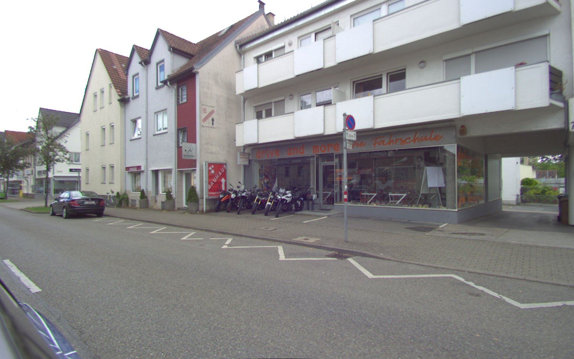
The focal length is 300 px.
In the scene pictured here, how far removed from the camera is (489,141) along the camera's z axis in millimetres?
14242

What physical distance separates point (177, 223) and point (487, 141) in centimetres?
1473

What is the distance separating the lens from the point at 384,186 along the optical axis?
691 inches

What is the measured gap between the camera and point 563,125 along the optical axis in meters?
8.50

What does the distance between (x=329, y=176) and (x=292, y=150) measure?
28.4 ft

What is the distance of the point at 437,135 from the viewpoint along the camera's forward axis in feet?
34.4

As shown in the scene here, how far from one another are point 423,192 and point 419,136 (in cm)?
365

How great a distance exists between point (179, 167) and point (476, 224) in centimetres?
1433

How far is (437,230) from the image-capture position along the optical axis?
352 inches

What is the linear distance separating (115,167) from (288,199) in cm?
1573

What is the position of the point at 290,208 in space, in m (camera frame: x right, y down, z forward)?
(0.34, 1.30, 13.13)

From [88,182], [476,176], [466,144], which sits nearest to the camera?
[466,144]

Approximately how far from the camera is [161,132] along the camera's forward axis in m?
18.3

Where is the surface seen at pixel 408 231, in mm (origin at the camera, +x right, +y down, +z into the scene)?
(3763, 1544, 8901)

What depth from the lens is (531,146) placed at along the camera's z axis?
43.5 ft

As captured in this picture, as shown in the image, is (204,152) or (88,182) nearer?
(204,152)

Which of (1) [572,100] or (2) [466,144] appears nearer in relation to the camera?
(1) [572,100]

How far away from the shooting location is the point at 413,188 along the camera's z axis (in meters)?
16.5

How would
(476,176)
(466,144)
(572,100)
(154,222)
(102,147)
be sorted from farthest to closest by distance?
(102,147) → (476,176) → (154,222) → (466,144) → (572,100)

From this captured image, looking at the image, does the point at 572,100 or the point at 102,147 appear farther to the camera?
the point at 102,147

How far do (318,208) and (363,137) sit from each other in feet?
12.6

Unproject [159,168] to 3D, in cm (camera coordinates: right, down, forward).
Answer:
(-752, -61, 1824)

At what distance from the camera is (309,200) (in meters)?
13.9
